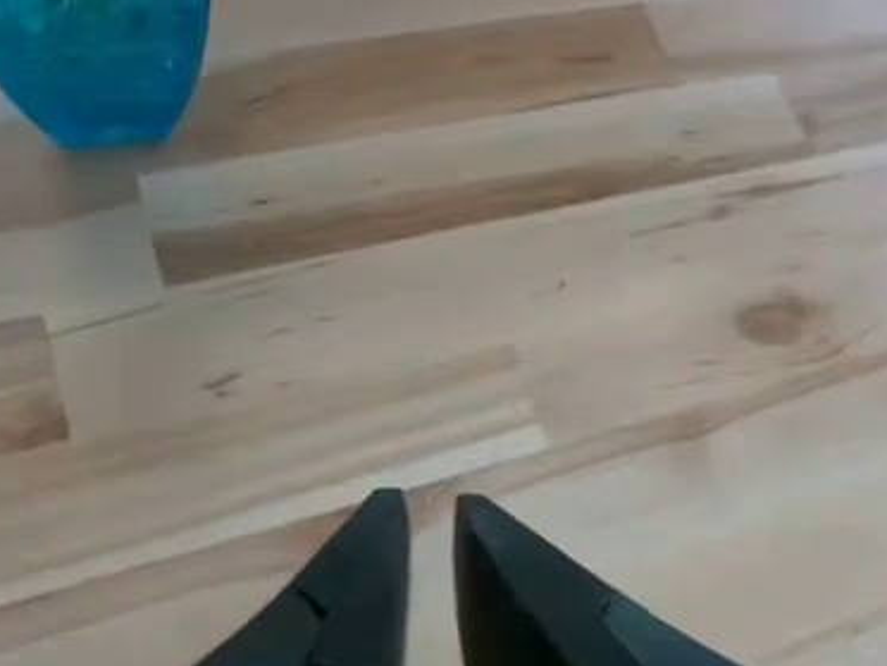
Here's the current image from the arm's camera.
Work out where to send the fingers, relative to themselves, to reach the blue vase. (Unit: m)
Move 0.080 metres to the left, 0.076 metres up and 0.110 metres forward.
